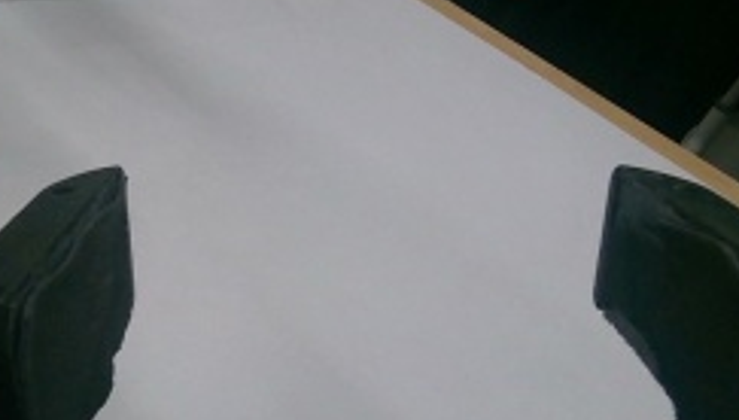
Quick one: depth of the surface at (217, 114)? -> The distance between the lens and the surface at (217, 114) is 29.8 cm.
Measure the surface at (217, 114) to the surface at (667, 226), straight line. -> Measured point to point, the surface at (217, 114) and the surface at (667, 226) are 24.2 cm apart.
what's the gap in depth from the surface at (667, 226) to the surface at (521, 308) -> The front-to-back separation from the surface at (667, 226) back to the surface at (521, 308) is 18.8 cm.
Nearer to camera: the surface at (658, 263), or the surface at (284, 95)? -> Depth-wise, of the surface at (658, 263) and the surface at (284, 95), the nearer is the surface at (658, 263).
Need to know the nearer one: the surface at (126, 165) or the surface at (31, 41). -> Between the surface at (126, 165) and the surface at (31, 41), the one closer to the camera is the surface at (126, 165).
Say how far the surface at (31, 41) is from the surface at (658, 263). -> The direct distance between the surface at (31, 41) and the surface at (658, 263) works out to 29.1 cm.
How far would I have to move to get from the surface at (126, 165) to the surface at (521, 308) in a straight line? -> Measured point to point, the surface at (126, 165) and the surface at (521, 308) are 16.6 cm apart.
